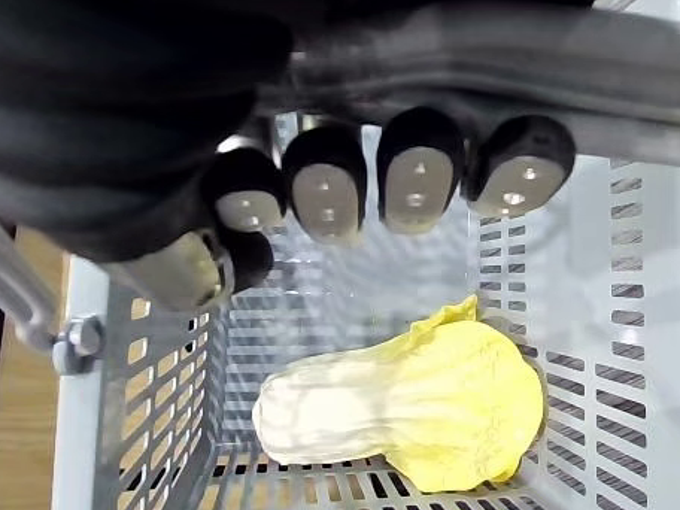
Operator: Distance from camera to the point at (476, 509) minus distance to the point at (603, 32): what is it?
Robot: 20.6 cm
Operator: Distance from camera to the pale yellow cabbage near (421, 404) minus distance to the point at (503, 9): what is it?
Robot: 23.4 cm
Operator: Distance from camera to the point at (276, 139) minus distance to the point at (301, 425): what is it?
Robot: -20.0 cm
